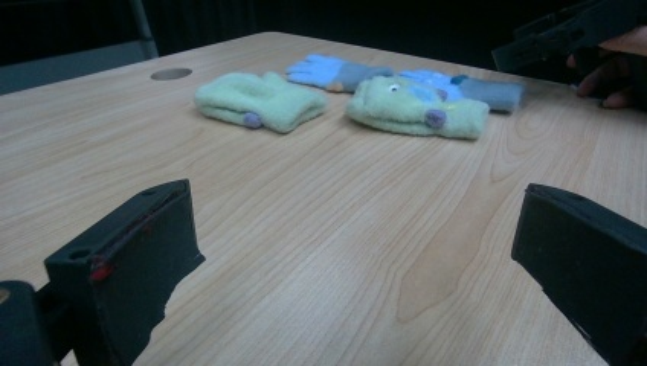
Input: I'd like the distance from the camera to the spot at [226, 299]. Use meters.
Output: Approx. 0.150 meters
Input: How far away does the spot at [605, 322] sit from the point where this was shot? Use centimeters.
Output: Approx. 6.7 centimeters
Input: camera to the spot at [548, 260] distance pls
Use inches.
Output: Approx. 3.2 inches
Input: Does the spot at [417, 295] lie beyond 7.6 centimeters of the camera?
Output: Yep
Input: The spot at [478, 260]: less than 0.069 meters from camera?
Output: Nope
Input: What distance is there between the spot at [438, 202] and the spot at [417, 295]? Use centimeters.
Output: Approx. 7.3 centimeters
